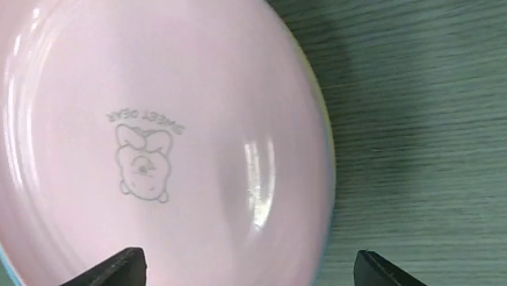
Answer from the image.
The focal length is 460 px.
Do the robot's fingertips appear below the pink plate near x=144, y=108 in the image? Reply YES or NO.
YES
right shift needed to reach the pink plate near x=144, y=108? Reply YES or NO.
NO
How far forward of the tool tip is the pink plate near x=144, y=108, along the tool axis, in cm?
8.4
